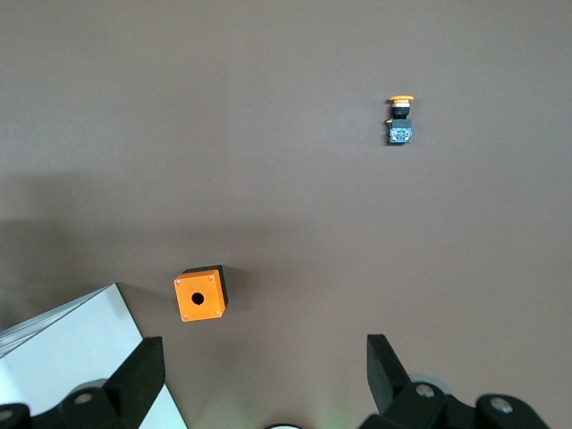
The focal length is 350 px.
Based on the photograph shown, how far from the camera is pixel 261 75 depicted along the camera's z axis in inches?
23.47

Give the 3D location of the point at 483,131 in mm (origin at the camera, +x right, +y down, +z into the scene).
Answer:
(338, -146, 595)

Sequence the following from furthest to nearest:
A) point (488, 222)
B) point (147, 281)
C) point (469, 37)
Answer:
point (147, 281) → point (488, 222) → point (469, 37)

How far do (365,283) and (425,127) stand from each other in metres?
0.300

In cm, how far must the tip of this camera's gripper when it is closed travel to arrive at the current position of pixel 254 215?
47.6

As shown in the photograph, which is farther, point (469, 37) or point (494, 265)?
point (494, 265)

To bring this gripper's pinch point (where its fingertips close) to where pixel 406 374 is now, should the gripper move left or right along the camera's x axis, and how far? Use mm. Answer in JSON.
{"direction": "right", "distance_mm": 50}

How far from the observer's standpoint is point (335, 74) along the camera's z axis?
0.591 meters

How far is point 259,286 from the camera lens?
0.654 meters

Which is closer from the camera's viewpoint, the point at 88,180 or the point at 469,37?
the point at 469,37

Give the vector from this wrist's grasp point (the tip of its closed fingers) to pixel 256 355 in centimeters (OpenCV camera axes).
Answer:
(-5.2, 21.3, 51.2)

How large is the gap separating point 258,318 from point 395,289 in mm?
264

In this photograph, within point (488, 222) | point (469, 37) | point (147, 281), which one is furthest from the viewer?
point (147, 281)

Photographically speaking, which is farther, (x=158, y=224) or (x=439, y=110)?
(x=158, y=224)

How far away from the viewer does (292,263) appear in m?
0.644

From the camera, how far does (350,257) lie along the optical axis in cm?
63.8

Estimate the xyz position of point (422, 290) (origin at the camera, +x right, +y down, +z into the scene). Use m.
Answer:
(0.250, 0.140, 0.642)

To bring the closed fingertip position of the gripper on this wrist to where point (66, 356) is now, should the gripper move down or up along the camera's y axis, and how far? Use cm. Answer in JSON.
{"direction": "down", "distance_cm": 13.7}

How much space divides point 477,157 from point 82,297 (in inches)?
30.65

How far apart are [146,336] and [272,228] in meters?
0.333

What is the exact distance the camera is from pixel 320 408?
2.257 ft

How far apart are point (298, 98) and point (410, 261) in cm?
35.6

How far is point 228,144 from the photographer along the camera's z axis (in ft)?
2.022

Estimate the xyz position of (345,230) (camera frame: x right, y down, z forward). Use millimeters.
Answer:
(104, 26, 631)

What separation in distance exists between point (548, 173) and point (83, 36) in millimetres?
848

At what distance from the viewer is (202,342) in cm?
67.6

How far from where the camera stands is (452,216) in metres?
0.619
